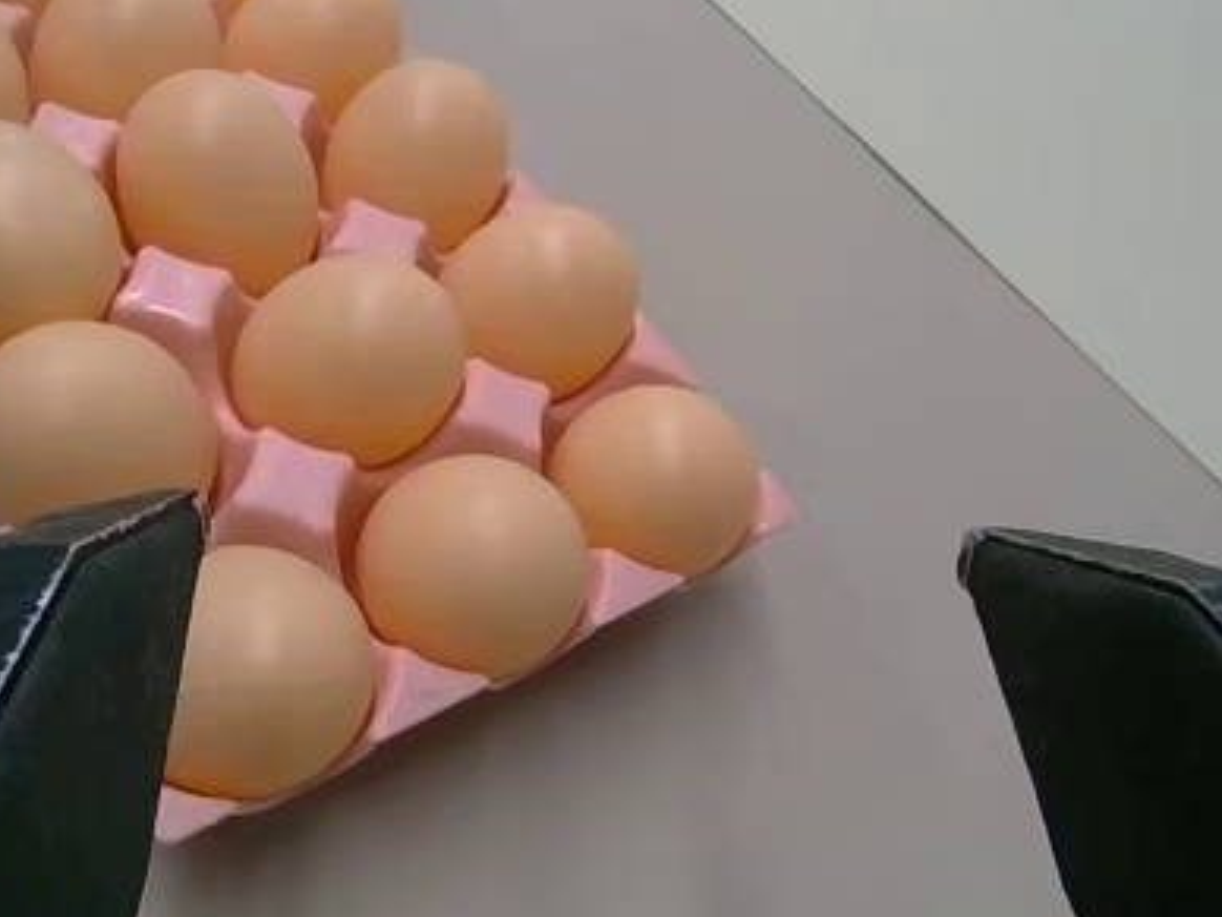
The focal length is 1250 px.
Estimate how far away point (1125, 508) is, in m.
0.312
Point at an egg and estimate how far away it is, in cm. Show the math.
Location: (278, 647)
Edges: (257, 797), (297, 558)
Size in the image = sqrt((297 - 257)**2 + (797 - 558)**2) = 242 px
Actual size ~ 3.7 cm
Depth = focal length * actual size / size in the image = 1250 * 3.7 / 242 = 19.1 cm
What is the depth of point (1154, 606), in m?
0.076
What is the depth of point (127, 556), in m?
0.082
